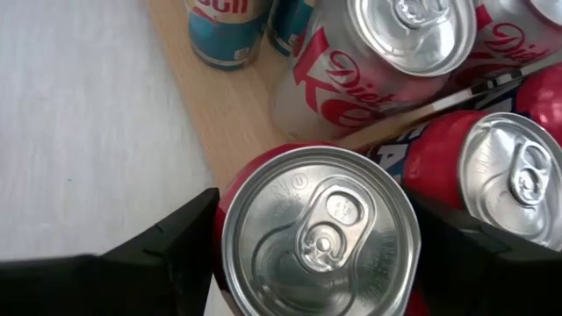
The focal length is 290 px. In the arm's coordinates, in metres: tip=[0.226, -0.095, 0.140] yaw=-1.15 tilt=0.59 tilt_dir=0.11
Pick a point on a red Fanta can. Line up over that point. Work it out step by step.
Red Fanta can: at (318, 236)
Where the gripper would land: (305, 205)
Gap right in the picture: about -0.006 m, after correcting for the viewing angle (in raw pixels, the point is right of the landing spot)
Gap up in the picture: about -0.009 m
Picture right, in the arm's axes = (cos(yaw), sin(yaw)) = (cos(-1.15), sin(-1.15)) = (0.408, -0.913)
Picture up, in the arm's axes = (-sin(yaw), cos(yaw)) = (0.913, 0.408)
Move = gap right * picture right + gap up * picture up = -0.006 * (0.408, -0.913) + (-0.009) * (0.913, 0.408) = (-0.011, 0.002) m
Goal = tip + move = (0.226, -0.095) + (-0.011, 0.002) = (0.215, -0.093) m
Length of the move = sqrt((-0.011)^2 + 0.002^2) = 0.011 m
Lined up before the move (within 0.02 m)? 0.011 < 0.02, so yes
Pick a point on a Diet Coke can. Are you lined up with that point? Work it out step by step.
Diet Coke can: at (378, 53)
Where the gripper would land: (305, 205)
Gap right in the picture: about 0.021 m
Gap up in the picture: about 0.053 m
Picture right, in the arm's axes = (cos(yaw), sin(yaw)) = (cos(-1.15), sin(-1.15)) = (0.408, -0.913)
Picture up, in the arm's axes = (-sin(yaw), cos(yaw)) = (0.913, 0.408)
Move = gap right * picture right + gap up * picture up = 0.021 * (0.408, -0.913) + 0.053 * (0.913, 0.408) = (0.057, 0.002) m
Goal = tip + move = (0.226, -0.095) + (0.057, 0.002) = (0.283, -0.093) m
Length of the move = sqrt(0.057^2 + 0.002^2) = 0.057 m
Lined up (within 0.02 m)? 0.057 >= 0.02, so no
